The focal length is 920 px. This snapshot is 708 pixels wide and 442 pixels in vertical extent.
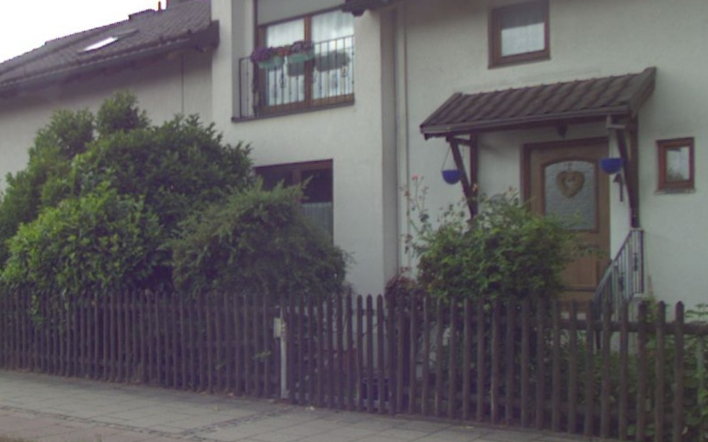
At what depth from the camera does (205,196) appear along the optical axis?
12.0m

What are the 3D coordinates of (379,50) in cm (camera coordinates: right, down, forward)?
(30, -227, 1300)

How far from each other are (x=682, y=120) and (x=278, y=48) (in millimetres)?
5520

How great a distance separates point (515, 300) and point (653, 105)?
4.93 metres

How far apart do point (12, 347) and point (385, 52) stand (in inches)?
250

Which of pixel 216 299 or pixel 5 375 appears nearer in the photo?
pixel 216 299

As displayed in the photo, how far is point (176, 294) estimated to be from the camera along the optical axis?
956cm

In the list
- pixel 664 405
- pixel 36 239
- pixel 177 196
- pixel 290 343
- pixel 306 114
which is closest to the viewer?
pixel 664 405

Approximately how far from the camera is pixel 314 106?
13990 millimetres

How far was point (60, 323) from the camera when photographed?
10.6 meters

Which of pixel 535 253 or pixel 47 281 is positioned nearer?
pixel 535 253

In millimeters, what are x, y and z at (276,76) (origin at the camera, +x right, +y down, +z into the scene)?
(-1228, -2190, 14502)

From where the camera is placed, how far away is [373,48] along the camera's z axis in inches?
512

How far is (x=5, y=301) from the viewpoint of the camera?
38.2ft

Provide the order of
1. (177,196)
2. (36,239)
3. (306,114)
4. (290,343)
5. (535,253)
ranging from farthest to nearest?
(306,114) > (177,196) > (36,239) > (290,343) > (535,253)

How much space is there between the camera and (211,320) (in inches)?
362

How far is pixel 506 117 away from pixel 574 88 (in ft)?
3.02

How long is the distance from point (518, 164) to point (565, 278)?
4711 millimetres

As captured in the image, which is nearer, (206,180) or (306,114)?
(206,180)

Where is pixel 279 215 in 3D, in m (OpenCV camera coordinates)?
(-0.78, -0.05, 9.55)

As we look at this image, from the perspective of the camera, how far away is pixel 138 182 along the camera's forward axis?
11.7 meters

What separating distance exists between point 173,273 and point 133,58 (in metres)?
5.03

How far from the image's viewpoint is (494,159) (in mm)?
12497
